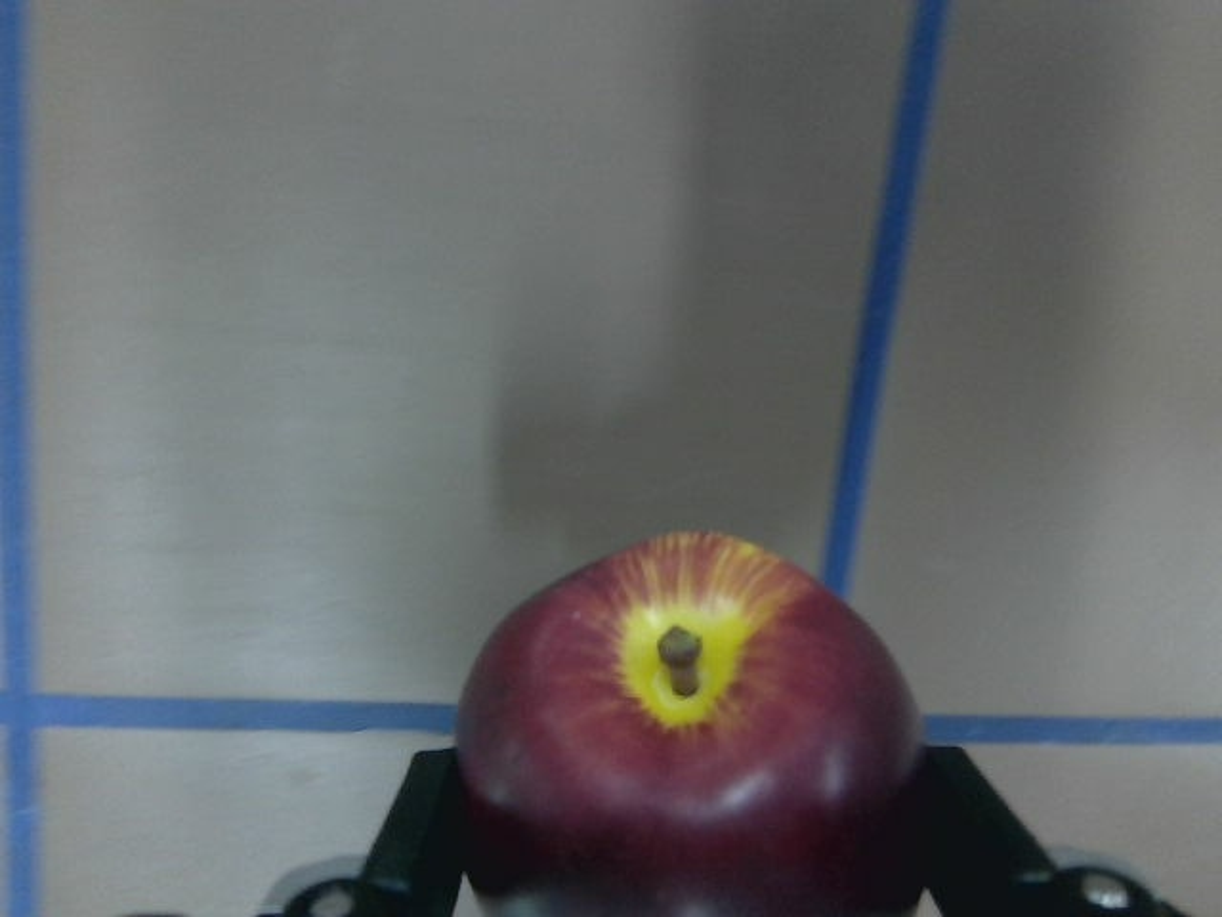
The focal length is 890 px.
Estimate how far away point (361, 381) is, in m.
0.250
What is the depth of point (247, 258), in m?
0.240
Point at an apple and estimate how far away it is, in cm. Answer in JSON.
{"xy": [690, 734], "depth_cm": 13.0}
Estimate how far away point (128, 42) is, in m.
0.226
